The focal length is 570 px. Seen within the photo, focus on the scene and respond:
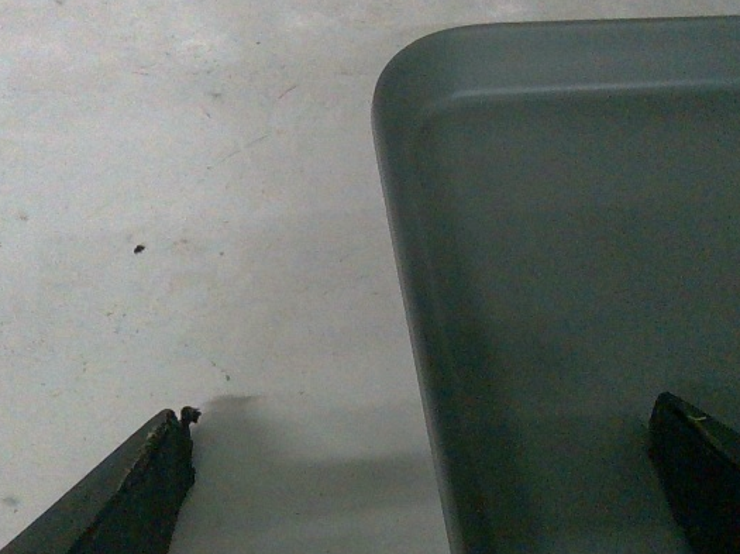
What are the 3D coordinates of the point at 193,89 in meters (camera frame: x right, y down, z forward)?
(-0.048, -0.051, 0.157)

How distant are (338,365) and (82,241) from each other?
0.07 meters

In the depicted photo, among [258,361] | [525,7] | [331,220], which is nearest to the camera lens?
[258,361]

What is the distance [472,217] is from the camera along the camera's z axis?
133 millimetres

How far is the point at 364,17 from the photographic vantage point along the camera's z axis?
0.18 m

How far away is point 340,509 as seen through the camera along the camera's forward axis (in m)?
0.10

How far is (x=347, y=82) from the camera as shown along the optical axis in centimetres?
16.2

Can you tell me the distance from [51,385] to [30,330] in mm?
14

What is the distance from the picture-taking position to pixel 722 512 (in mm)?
81

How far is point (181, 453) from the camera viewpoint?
93 mm

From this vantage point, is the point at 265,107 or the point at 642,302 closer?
the point at 642,302

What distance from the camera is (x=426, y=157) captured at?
144mm

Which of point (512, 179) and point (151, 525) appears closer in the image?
point (151, 525)

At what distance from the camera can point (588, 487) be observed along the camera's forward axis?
99 mm

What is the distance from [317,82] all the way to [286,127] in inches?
0.82

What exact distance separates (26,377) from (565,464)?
103 millimetres

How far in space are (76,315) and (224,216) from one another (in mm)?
38

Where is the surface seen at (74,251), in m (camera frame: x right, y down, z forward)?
(-0.066, -0.006, 0.125)

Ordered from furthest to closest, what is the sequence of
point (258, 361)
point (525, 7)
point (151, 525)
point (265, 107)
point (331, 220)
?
point (525, 7) → point (265, 107) → point (331, 220) → point (258, 361) → point (151, 525)

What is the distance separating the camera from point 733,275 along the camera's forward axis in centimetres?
12.9

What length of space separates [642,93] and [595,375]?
0.10 meters

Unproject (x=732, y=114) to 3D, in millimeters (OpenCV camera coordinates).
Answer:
(104, -47, 165)

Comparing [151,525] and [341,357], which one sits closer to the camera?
[151,525]
